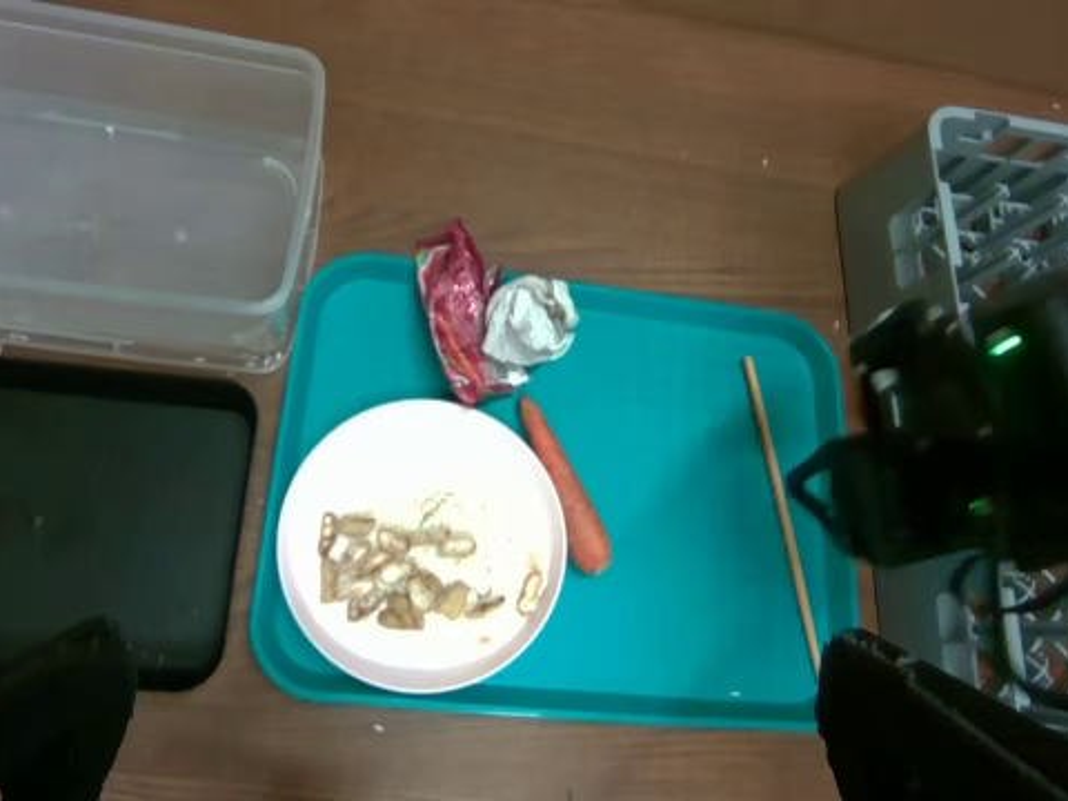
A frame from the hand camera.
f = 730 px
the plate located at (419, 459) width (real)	18.5 centimetres
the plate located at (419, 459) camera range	49.1 centimetres
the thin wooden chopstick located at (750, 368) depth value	56.1 centimetres
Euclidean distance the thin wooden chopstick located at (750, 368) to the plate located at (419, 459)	26.9 centimetres
